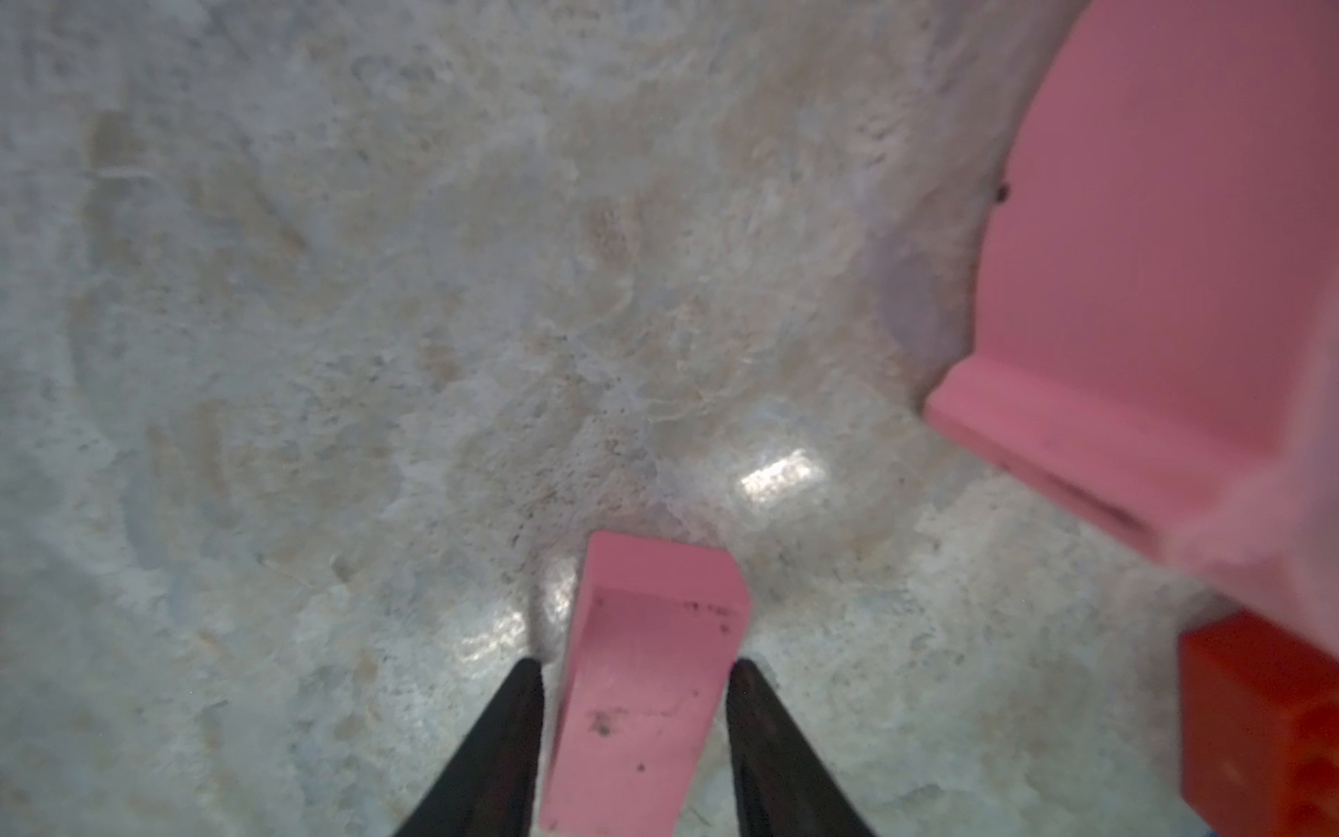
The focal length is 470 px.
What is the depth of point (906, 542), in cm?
10.0
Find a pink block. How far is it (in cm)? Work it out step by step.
Location: (662, 600)
Edges: (564, 677), (718, 705)
Size in pixels = sqrt((718 - 564)^2 + (705 - 677)^2) = 157 px
Real size: about 2.8 cm
Distance from the camera = focal length * real size / size in pixels = 470 * 2.8 / 157 = 8.4 cm
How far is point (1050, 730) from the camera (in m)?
0.122
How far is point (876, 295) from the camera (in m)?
0.082
